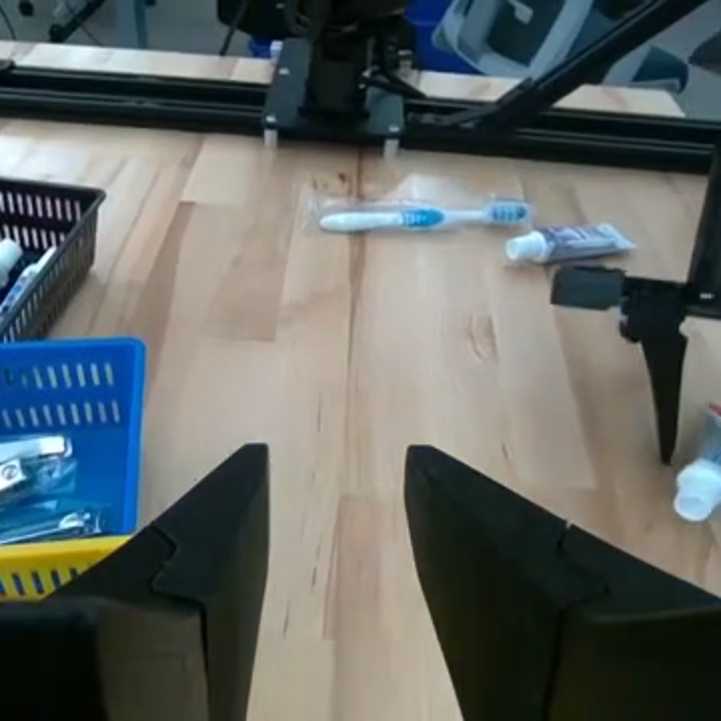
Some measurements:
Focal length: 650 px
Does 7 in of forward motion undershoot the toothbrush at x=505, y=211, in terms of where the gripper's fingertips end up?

Yes.

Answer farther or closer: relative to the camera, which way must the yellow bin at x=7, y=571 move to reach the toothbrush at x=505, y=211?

farther

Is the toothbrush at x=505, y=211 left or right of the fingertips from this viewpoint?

right

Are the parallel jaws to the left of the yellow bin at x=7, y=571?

No.

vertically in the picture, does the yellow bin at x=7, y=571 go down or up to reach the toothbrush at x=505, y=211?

up

